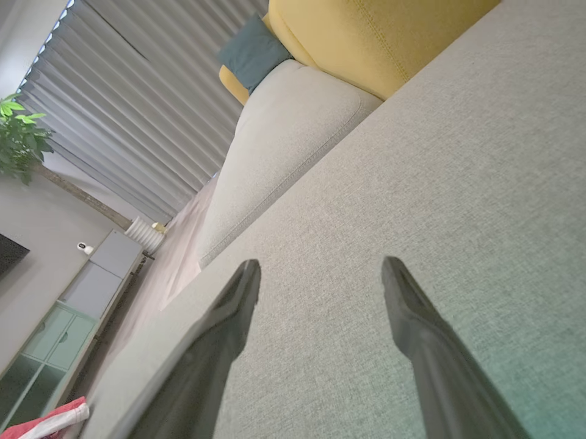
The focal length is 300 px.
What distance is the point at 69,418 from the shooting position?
437 mm

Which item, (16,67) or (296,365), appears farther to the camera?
(16,67)

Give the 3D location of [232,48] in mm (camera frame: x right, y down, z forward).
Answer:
(-474, -1361, 2537)

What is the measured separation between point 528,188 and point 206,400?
17.8 cm

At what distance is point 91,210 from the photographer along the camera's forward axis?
346.4 cm

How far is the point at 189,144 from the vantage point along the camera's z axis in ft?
12.39

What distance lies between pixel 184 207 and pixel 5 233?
1.82m

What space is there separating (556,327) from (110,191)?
14.577 ft

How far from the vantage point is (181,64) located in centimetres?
340.3

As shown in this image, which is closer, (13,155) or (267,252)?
(267,252)

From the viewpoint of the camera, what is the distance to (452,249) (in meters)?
0.16

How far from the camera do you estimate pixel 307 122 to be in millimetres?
676

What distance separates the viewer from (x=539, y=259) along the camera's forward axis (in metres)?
0.13

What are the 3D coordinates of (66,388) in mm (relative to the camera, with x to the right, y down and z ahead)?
(-1455, 1084, 1904)

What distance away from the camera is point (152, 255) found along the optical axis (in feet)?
11.17

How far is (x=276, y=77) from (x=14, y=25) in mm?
3078

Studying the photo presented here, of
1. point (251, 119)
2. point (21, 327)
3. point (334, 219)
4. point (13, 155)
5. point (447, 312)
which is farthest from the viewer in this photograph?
point (13, 155)
